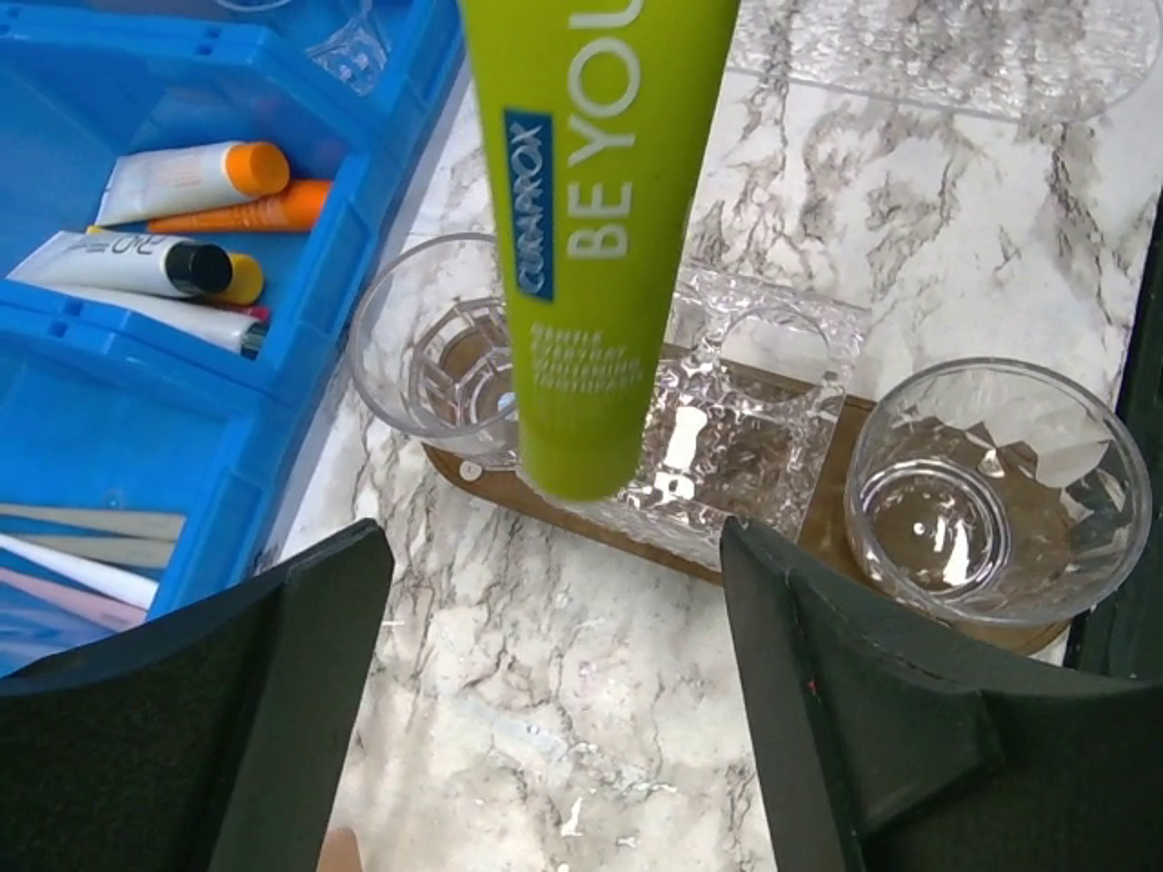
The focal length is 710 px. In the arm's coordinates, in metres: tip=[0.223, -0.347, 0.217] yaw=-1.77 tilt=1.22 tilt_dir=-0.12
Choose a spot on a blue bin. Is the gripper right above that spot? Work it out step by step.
Blue bin: pixel (128, 413)
Spot straight below the gripper: (654, 622)
Offset right in the picture ≈ -0.308 m
Offset up in the picture ≈ 0.127 m
Picture right, in the arm's axes = (cos(yaw), sin(yaw)) = (cos(-1.77), sin(-1.77)) = (-0.198, -0.980)
Picture up, in the arm's axes = (-sin(yaw), cos(yaw)) = (0.980, -0.198)
Move = offset right × picture right + offset up × picture up = -0.308 × (-0.198, -0.980) + 0.127 × (0.980, -0.198) = (0.185, 0.277) m
Target = tip + move = (0.223, -0.347) + (0.185, 0.277) = (0.408, -0.070) m
Distance to move = √(0.185² + 0.277²) = 0.333 m
Lined up (within 0.02 m)? 0.333 ≥ 0.02, so no
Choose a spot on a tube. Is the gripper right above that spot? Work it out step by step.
Tube: pixel (204, 177)
Spot straight below the gripper: (654, 622)
Offset right in the picture ≈ -0.237 m
Offset up in the picture ≈ 0.242 m
Picture right, in the arm's axes = (cos(yaw), sin(yaw)) = (cos(-1.77), sin(-1.77)) = (-0.198, -0.980)
Picture up, in the arm's axes = (-sin(yaw), cos(yaw)) = (0.980, -0.198)
Move = offset right × picture right + offset up × picture up = -0.237 × (-0.198, -0.980) + 0.242 × (0.980, -0.198) = (0.284, 0.184) m
Target = tip + move = (0.223, -0.347) + (0.284, 0.184) = (0.507, -0.163) m
Distance to move = √(0.284² + 0.184²) = 0.338 m
Lined up (within 0.02 m)? 0.338 ≥ 0.02, so no
